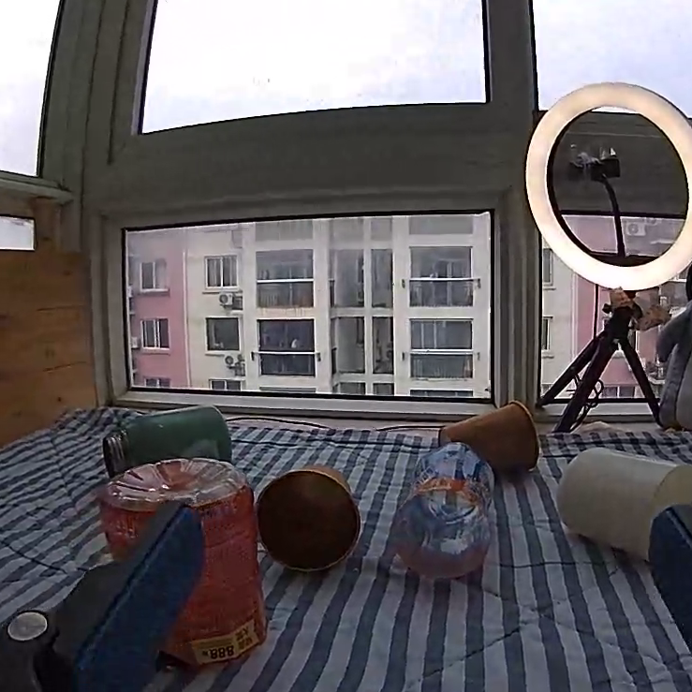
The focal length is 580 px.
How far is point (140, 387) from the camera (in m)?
0.967
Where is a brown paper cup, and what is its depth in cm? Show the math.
Position in the image: (502, 436)
Endpoints: (482, 414), (503, 474)
Size in the image = √((503 - 482)² + (474 - 414)²) = 64 px
Actual size ≈ 6.5 cm
Depth = focal length × actual size / size in the image = 580 × 6.5 / 64 = 58.9 cm
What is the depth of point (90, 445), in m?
0.650
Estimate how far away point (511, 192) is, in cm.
80.2
